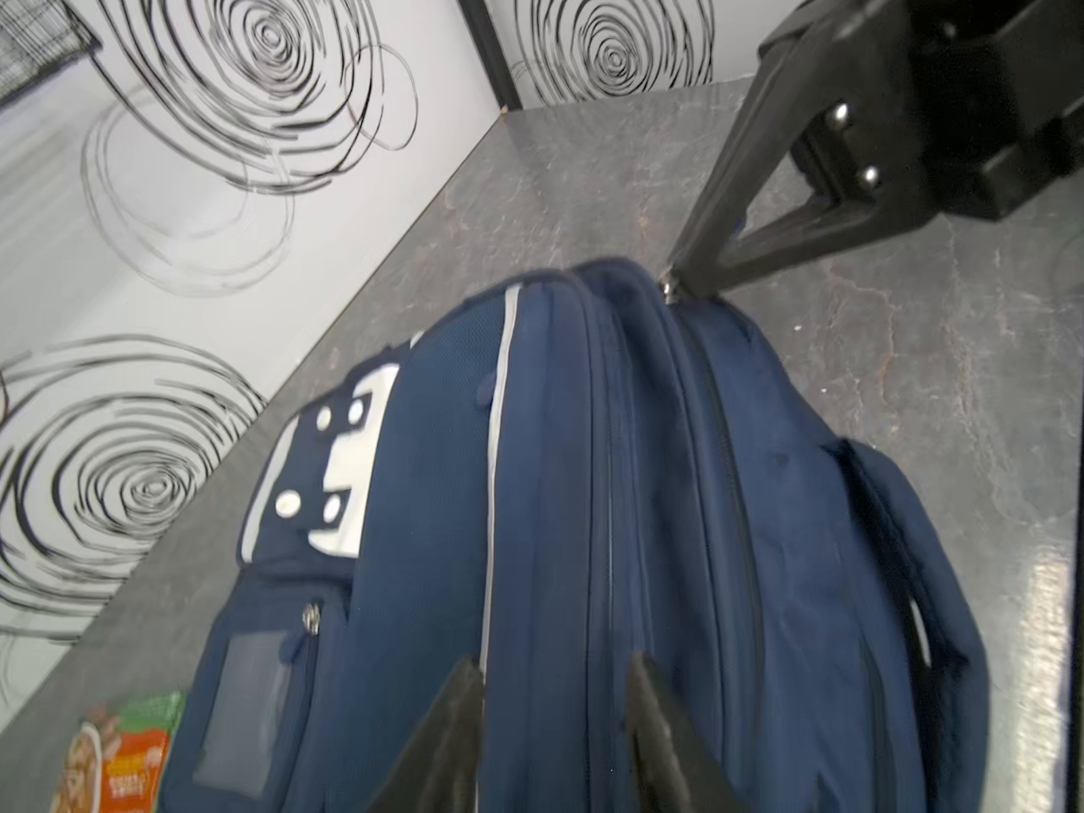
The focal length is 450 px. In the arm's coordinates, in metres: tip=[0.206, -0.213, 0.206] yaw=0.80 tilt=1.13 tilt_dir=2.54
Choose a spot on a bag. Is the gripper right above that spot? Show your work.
Bag: at (568, 489)
Where the gripper would land: (678, 735)
Gap right in the image: about -0.008 m
Gap up in the image: about 0.061 m
Image right, in the arm's axes = (cos(yaw), sin(yaw)) = (cos(0.80), sin(0.80)) = (0.697, 0.717)
Image up, in the arm's axes = (-sin(yaw), cos(yaw)) = (-0.717, 0.697)
Move = gap right * image right + gap up * image up = -0.008 * (0.697, 0.717) + 0.061 * (-0.717, 0.697) = (-0.049, 0.037) m
Target = tip + move = (0.206, -0.213) + (-0.049, 0.037) = (0.157, -0.176) m
Length of the move = sqrt((-0.049)^2 + 0.037^2) = 0.061 m
Lined up (within 0.02 m)? 0.061 >= 0.02, so no
